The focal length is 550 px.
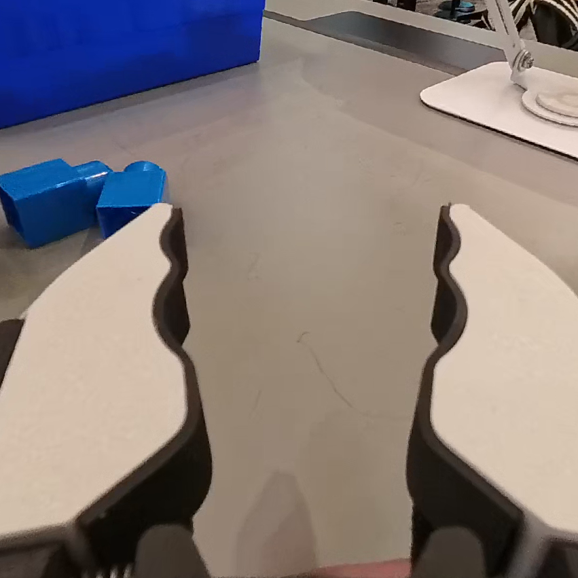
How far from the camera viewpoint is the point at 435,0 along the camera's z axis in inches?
148.51

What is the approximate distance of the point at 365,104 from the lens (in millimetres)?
461

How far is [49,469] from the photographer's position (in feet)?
0.231

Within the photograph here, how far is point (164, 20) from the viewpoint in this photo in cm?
44.4

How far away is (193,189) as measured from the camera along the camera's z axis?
351 mm

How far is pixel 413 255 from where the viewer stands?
0.976 ft

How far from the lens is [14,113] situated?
412 mm
